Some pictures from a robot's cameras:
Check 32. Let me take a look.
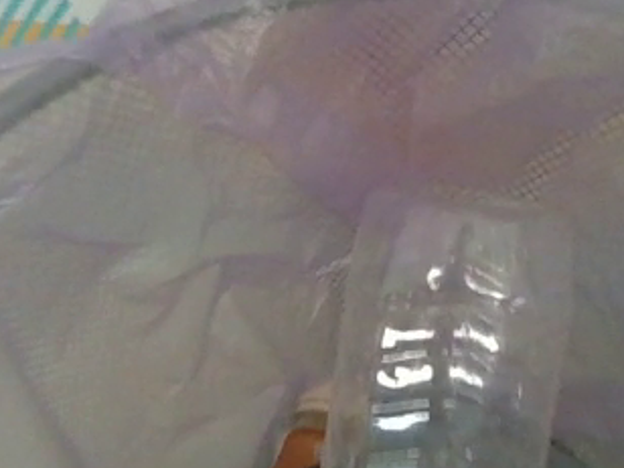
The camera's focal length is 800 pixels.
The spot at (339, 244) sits 24.5 cm from the camera.
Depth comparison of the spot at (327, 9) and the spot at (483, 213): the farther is the spot at (483, 213).
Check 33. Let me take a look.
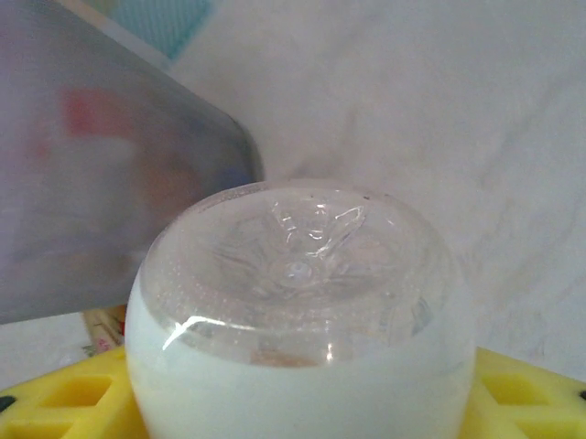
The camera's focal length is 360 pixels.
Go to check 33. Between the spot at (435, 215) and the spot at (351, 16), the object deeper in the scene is the spot at (351, 16).
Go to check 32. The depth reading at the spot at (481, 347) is 22.0 cm.
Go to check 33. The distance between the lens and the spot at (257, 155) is 37.0 cm.
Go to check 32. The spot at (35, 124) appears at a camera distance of 18.8 cm.
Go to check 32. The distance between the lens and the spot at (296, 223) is 23.7 cm.
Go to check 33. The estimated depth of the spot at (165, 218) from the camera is 25.9 cm.
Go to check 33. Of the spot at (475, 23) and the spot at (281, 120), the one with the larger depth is the spot at (281, 120).
